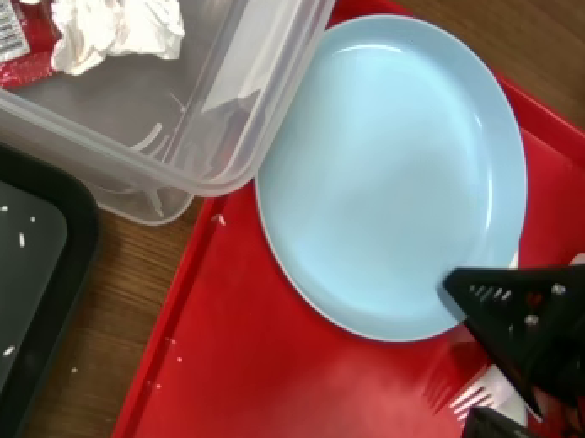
[request] Which sits closer to the camera, the spot at (265, 192) or the spot at (410, 241), in this frame?
[reply] the spot at (265, 192)
[request] Tell me: the spot at (386, 231) or the spot at (41, 243), which is nearer the camera?
[reply] the spot at (41, 243)
